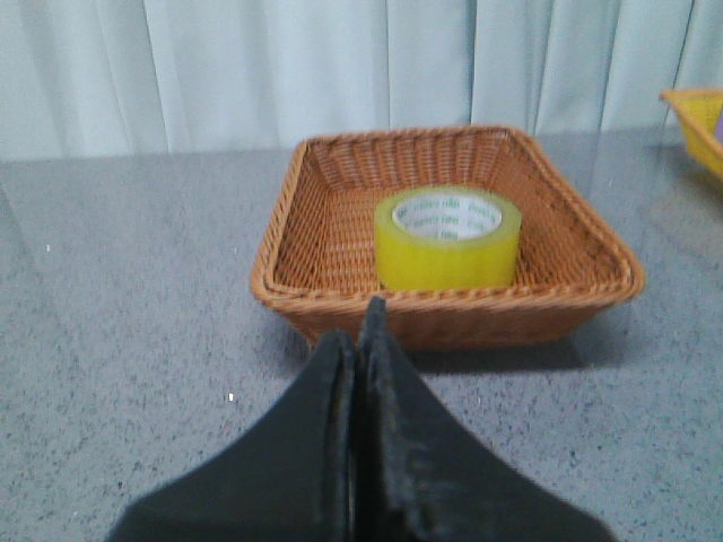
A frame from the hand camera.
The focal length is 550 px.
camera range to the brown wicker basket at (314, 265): 45.2 cm
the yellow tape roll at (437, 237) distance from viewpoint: 45.0 cm
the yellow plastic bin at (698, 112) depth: 64.9 cm
